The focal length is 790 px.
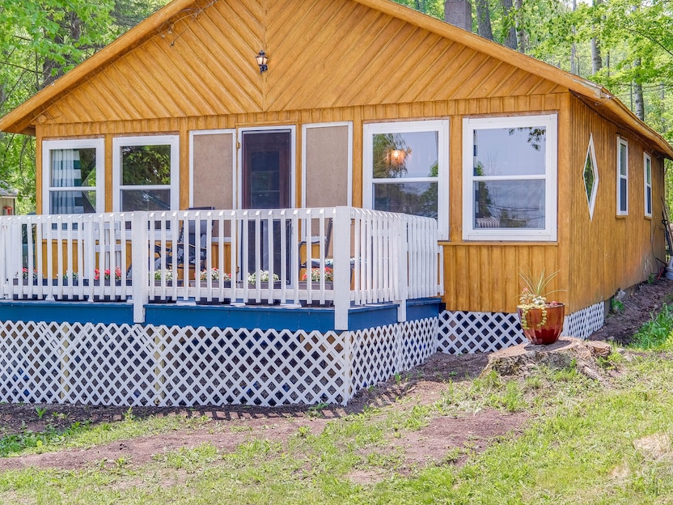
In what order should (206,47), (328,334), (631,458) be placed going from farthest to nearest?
(206,47)
(328,334)
(631,458)

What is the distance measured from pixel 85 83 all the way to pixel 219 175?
8.05 ft

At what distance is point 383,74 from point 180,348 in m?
4.07

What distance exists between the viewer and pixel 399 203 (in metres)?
9.68

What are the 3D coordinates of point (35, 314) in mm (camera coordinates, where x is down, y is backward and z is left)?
(666, -8619, 3237)

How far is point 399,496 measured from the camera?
459cm

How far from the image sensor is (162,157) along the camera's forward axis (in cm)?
1088

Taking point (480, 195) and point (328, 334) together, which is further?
point (480, 195)

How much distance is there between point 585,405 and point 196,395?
392 centimetres

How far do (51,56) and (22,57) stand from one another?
305 inches

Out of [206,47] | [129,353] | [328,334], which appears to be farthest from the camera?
[206,47]

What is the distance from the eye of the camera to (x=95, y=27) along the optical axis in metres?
17.0

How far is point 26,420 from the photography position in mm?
8017

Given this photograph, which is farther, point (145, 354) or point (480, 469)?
point (145, 354)

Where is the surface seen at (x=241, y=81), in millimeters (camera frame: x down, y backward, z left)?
(-2234, -10345, 1240)

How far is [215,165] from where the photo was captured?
34.6ft

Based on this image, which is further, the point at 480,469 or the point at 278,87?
the point at 278,87

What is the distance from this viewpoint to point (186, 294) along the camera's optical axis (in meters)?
7.93

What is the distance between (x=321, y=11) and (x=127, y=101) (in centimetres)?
303

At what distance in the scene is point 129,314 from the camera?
323 inches

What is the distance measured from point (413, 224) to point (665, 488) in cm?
478

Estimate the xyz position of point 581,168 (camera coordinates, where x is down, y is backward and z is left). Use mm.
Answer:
(-996, -9364, -2910)

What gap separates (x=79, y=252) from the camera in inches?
327
